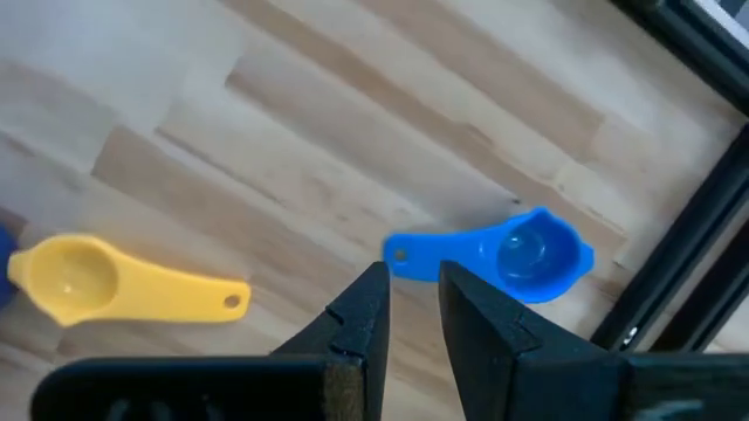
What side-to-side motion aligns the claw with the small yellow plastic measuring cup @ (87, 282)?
In the left-right direction, the small yellow plastic measuring cup @ (87, 282) is displaced from the claw by 0.200 metres left.
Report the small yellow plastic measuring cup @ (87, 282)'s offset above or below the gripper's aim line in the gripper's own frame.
The TCP, moving up or down in the gripper's own frame to center on the small yellow plastic measuring cup @ (87, 282), needs to go 0.072 metres down.
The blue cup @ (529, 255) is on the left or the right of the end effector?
With the gripper as reference, the blue cup @ (529, 255) sits to the right.
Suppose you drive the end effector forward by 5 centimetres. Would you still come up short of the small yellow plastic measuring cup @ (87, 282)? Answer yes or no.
Yes.
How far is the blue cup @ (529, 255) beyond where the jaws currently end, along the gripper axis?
For the fingertips to be even with the blue cup @ (529, 255), the arm must advance 0.143 metres.
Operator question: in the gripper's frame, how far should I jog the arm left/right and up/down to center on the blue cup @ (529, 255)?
In gripper coordinates, pointing the fingers straight at the blue cup @ (529, 255) calls for a shift of 0.093 metres right and 0.067 metres down.
